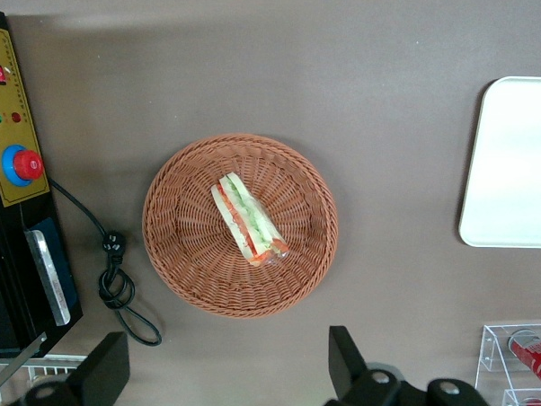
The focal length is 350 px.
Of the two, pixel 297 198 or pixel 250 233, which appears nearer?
pixel 250 233

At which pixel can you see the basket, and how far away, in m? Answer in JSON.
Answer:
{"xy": [186, 251], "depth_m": 0.579}

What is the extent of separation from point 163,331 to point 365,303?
0.373 meters

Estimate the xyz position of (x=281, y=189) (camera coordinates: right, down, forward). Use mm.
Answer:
(18, -21, 546)

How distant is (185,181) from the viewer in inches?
21.56

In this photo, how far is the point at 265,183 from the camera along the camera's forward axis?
21.41 inches

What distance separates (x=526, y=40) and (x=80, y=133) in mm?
674

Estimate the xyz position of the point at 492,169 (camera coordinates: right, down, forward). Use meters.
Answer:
(0.351, -0.053, 0.541)

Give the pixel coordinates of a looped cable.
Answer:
(119, 289)

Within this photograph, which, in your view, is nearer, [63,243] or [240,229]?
[240,229]

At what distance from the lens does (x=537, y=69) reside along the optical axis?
1.655 feet

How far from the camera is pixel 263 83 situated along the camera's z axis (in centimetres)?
52.1

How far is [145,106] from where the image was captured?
1.754ft

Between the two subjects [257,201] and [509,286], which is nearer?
[257,201]

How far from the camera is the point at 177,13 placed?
0.501 meters

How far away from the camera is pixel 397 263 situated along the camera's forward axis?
1.936 feet

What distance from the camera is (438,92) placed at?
517 mm

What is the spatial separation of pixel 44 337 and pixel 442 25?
73.7 centimetres

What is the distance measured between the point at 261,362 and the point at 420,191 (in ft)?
1.382
